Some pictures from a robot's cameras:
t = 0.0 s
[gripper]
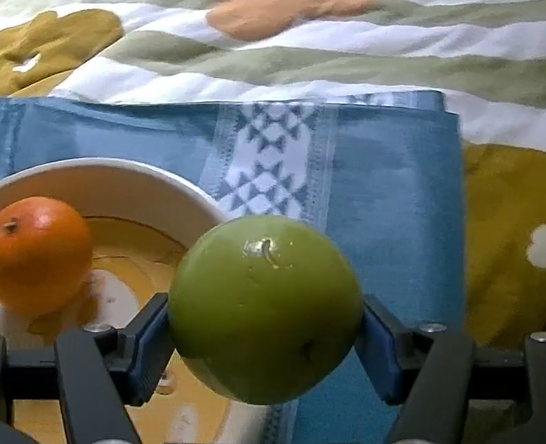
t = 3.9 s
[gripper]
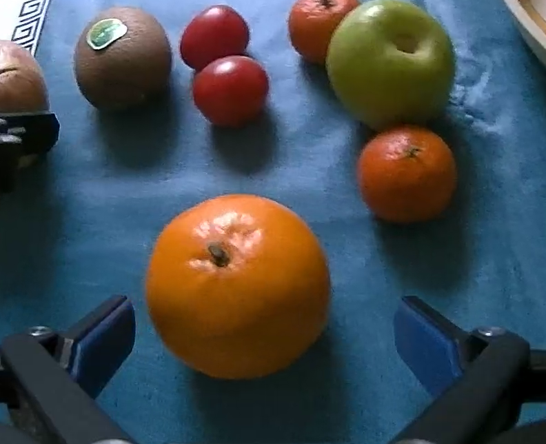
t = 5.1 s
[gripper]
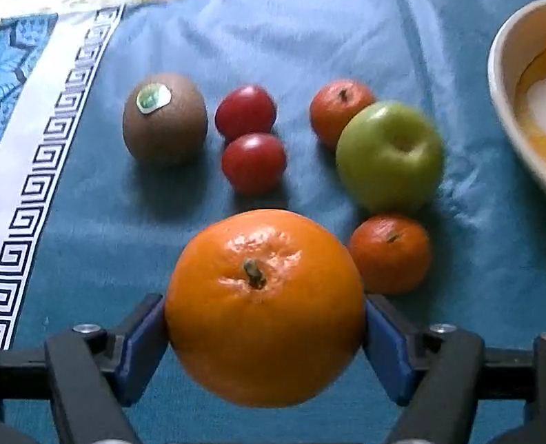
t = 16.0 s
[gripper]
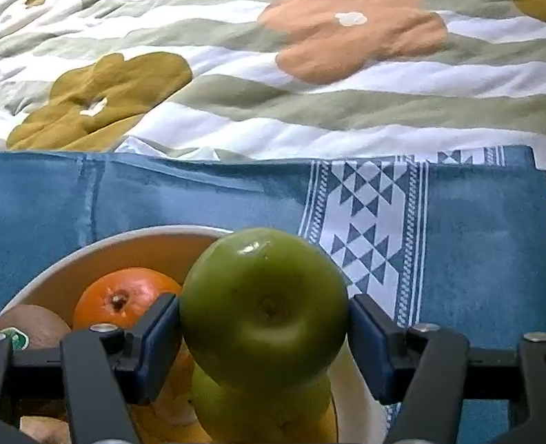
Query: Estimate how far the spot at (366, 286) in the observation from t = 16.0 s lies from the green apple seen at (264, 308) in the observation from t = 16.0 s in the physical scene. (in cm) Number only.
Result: 14.5
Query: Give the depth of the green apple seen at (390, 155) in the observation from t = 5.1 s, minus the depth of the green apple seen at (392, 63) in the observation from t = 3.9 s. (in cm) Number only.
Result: 4.3
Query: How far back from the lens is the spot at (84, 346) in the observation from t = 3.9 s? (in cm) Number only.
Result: 10.1
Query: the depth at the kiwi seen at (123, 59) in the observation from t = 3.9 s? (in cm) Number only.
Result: 21.6
